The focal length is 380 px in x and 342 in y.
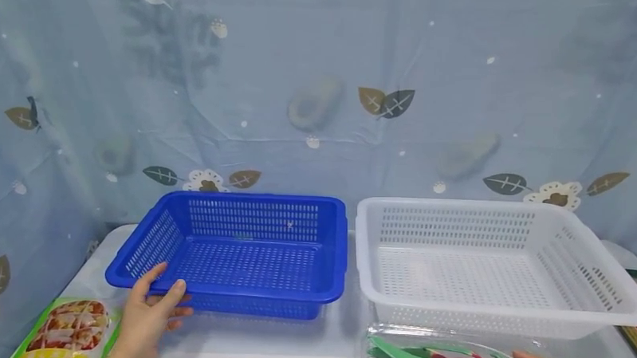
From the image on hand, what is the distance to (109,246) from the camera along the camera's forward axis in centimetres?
73.1

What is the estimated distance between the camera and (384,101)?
2.028 feet

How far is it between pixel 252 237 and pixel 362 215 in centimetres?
23.0

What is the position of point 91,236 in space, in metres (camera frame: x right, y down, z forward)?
(-0.470, 0.129, 0.725)

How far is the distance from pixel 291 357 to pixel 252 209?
0.315 meters

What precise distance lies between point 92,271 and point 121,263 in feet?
0.607

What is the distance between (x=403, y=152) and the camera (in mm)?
669

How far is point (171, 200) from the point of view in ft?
2.207

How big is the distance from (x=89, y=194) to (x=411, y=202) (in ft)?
2.065

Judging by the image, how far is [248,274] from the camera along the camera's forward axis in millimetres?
644

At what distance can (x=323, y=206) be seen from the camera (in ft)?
2.290

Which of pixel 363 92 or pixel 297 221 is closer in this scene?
pixel 363 92

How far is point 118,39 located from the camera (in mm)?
571

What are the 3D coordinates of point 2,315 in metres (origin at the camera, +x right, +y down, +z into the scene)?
(-0.459, 0.218, 0.478)

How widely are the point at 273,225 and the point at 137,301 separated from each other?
1.069ft

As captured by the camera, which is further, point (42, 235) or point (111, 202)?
point (111, 202)

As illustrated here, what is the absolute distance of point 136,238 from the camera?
0.576 meters

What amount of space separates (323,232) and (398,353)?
1.036 ft

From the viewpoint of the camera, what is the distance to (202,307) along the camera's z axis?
576 mm

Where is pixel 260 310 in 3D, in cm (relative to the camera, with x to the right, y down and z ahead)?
(-9.1, 23.3, 57.1)
